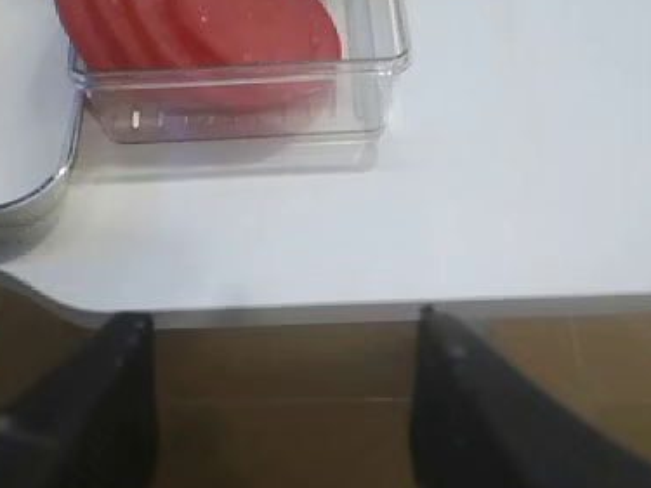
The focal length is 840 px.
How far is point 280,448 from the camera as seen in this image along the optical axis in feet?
3.728

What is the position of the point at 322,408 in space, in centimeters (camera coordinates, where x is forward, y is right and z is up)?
(116.3, -0.5, -22.3)

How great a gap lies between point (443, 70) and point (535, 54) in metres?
0.043

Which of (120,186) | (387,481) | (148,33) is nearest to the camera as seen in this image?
(148,33)

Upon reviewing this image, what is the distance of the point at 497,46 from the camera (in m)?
0.391

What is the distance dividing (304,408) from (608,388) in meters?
0.412

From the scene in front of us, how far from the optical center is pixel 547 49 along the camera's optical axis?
390 millimetres

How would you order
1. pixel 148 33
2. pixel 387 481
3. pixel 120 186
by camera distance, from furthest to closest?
pixel 387 481
pixel 120 186
pixel 148 33

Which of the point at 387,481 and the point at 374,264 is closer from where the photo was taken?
the point at 374,264

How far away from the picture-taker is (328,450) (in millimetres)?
1135

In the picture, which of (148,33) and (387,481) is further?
(387,481)

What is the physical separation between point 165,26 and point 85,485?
0.266 metres

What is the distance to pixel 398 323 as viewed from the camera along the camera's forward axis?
1.099ft

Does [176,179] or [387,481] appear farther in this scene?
[387,481]

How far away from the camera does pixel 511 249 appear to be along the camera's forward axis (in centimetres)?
33.8

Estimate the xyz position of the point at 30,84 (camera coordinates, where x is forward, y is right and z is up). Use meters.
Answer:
(0.372, -0.132, 0.071)

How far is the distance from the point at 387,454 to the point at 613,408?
31.1 centimetres

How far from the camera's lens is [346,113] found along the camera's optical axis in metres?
0.362

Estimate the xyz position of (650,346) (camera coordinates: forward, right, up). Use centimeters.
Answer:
(120.8, 44.7, -14.0)

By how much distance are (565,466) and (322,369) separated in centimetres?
112.3

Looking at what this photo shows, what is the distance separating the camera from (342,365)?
119.3 cm

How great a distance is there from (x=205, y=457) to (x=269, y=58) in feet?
2.882

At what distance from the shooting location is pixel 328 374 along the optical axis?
118.7 centimetres
